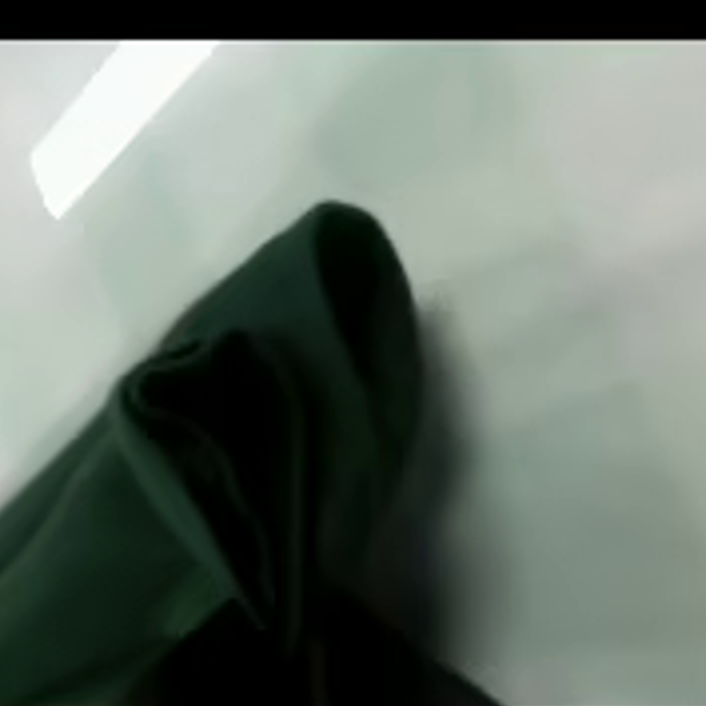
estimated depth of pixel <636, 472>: 14.5cm
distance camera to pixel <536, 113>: 14.4cm
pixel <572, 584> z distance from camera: 15.5cm
